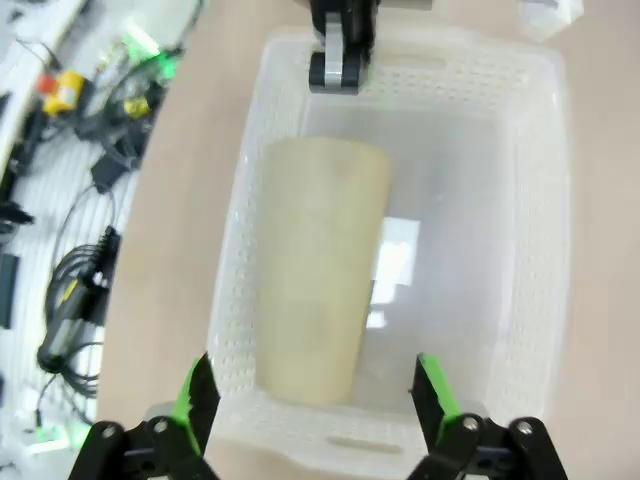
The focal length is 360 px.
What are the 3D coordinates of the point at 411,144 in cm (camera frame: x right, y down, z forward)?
(7.4, -8.9, 28.4)

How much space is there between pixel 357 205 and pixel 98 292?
447mm

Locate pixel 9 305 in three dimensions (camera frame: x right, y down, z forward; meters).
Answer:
(-0.617, 0.104, 0.519)

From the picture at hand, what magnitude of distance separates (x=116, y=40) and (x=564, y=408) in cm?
77.8

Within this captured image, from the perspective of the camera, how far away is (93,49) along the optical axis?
59.0 cm

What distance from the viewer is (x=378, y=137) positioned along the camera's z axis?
291 mm

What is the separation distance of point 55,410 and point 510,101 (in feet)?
2.448

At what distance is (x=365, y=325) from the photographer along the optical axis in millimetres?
270

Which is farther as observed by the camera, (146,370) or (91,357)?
(91,357)

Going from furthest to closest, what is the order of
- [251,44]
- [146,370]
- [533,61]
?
[251,44], [146,370], [533,61]

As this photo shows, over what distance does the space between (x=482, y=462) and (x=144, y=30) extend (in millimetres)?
664

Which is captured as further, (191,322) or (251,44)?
(251,44)

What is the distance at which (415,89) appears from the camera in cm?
26.8

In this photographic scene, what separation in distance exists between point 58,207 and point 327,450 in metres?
0.608

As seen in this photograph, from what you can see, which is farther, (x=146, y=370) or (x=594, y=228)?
(x=146, y=370)

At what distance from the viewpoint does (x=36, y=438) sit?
15.29 inches

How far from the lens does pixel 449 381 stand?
0.252m

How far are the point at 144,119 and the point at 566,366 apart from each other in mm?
628

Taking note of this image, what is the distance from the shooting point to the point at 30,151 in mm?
532

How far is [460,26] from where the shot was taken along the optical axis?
0.294 meters

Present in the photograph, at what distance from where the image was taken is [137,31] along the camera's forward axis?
461 mm

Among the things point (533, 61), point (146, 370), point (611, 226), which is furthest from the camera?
point (146, 370)

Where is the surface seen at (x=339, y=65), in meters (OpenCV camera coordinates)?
(0.009, -0.096, 0.170)
